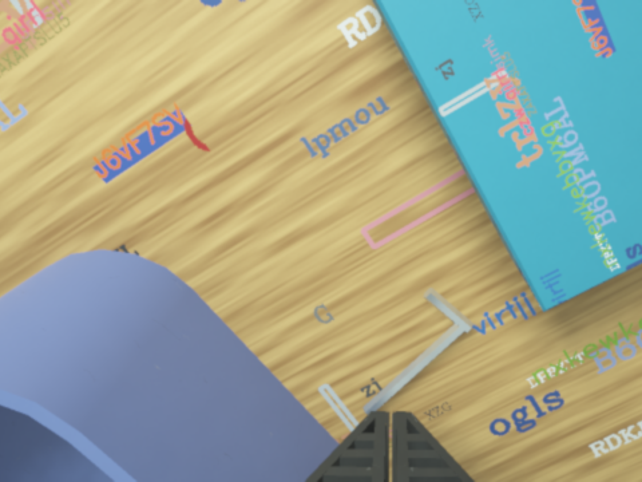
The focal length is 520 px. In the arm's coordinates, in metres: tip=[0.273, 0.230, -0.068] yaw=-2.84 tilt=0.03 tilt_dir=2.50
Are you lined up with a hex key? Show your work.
Hex key: at (428, 352)
Going straight down, the gripper lands at: (389, 360)
Offset right in the image ≈ 0.013 m
Offset up in the image ≈ 0.004 m
Image right, in the arm's axes = (cos(yaw), sin(yaw)) = (cos(-2.84), sin(-2.84)) = (-0.955, -0.297)
Image up, in the arm's axes = (-sin(yaw), cos(yaw)) = (0.297, -0.955)
Move = offset right × image right + offset up × image up = 0.013 × (-0.955, -0.297) + 0.004 × (0.297, -0.955) = (-0.011, -0.008) m
Goal = tip + move = (0.273, 0.230) + (-0.011, -0.008) = (0.262, 0.222) m
Distance to move = √((-0.011)² + (-0.008)²) = 0.014 m
Lined up (within 0.02 m)? 0.014 < 0.02, so yes
